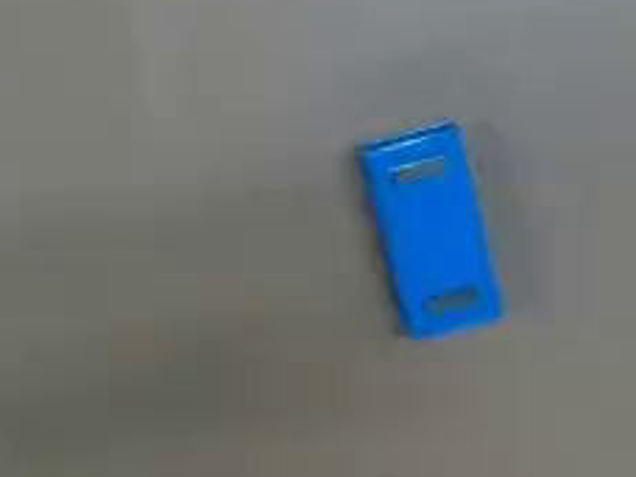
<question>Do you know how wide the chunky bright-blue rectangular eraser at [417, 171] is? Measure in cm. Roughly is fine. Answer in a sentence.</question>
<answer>Measured across, the chunky bright-blue rectangular eraser at [417, 171] comes to 5 cm.</answer>
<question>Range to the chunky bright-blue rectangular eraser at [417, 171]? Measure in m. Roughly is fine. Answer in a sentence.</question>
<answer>From the lens, the chunky bright-blue rectangular eraser at [417, 171] is about 0.57 m away.</answer>
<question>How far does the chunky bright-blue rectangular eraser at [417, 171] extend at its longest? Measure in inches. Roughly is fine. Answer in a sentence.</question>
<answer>Measured along its longest side, the chunky bright-blue rectangular eraser at [417, 171] is about 4 in.</answer>
